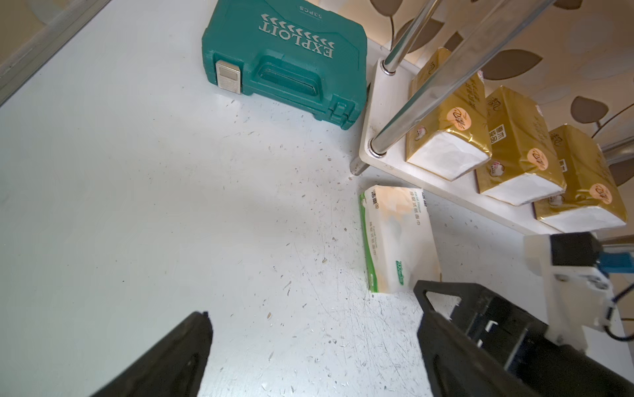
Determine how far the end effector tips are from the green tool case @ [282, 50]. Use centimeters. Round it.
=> 34
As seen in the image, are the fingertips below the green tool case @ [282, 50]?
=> yes
